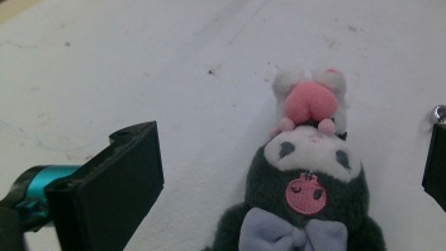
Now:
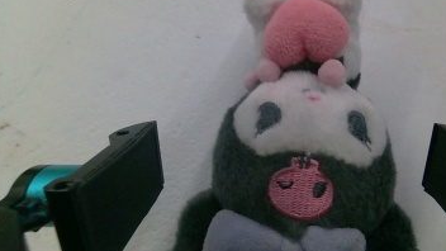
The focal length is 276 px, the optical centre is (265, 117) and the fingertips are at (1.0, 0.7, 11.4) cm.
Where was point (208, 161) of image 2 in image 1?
[235, 191]
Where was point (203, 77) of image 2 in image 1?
[236, 133]
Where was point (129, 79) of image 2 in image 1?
[182, 131]
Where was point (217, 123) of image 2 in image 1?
[244, 165]
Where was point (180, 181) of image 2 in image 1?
[214, 206]
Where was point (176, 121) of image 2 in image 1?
[215, 162]
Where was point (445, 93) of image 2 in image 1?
[411, 153]
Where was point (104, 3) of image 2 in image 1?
[170, 79]
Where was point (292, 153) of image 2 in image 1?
[301, 170]
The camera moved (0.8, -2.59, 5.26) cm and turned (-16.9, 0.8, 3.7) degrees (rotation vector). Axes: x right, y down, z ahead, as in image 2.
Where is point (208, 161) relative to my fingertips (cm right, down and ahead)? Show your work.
Match in image 1: (235, 191)
Lens distortion: small
With the camera's turn undone = (235, 191) rotated by (16.9, -0.8, -3.7) degrees = (234, 110)
Disparity in y = 110 - 161 = -51 px
Pixels from centre = 110 - 117 = -7 px
Depth = (focal length * move down - pixels from centre * move ahead) / disparity = (276 * (-2.59) - (-7) * 5.26) / (-51) = (-714.84 - (-36.82)) / (-51) = -678.02 / (-51) = 13.3 cm
Right of the camera = (x - centre x) * depth / focal length = (208 - 265) * 13.3 / 276 = -2.7 cm
Down from the camera = (y - centre y) * depth / focal length = (161 - 117) * 13.3 / 276 = 2.1 cm
Offset = (right, down, depth) - fingertips = (-2.7, 2.1, 13.3) - (1.0, 0.7, 11.4) = (-3.7, 1.4, 1.9) cm
Is that point where the fingertips would close? no
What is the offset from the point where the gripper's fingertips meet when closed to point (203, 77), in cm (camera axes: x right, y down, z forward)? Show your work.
Match in image 1: (236, 133)
Lens distortion: small
With the camera's turn undone = (236, 133) rotated by (16.9, -0.8, -3.7) degrees = (230, 52)
Disparity in x = 230 - 203 = 27 px
Pixels from centre = 230 - 265 = -35 px
Depth = (focal length * move right - pixels from centre * move ahead) / disparity = (276 * 0.8 - (-35) * 5.26) / 27 = (220.8 - (-184.1)) / 27 = 404.9 / 27 = 15.0 cm
Right of the camera = (x - centre x) * depth / focal length = (203 - 265) * 15.0 / 276 = -3.4 cm
Down from the camera = (y - centre y) * depth / focal length = (77 - 117) * 15.0 / 276 = -2.2 cm
Offset = (right, down, depth) - fingertips = (-3.4, -2.2, 15.0) - (1.0, 0.7, 11.4) = (-4.4, -2.9, 3.6) cm
Is that point where the fingertips would close? no
